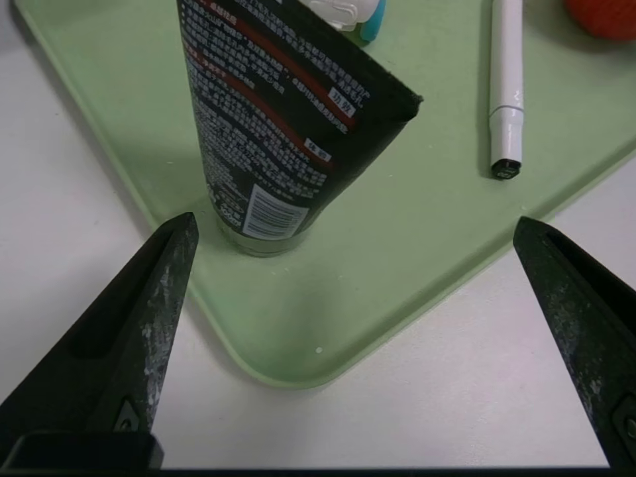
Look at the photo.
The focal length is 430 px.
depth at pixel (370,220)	0.213 metres.
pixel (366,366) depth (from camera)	0.193 metres.
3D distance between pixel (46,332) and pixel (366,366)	0.138 metres.
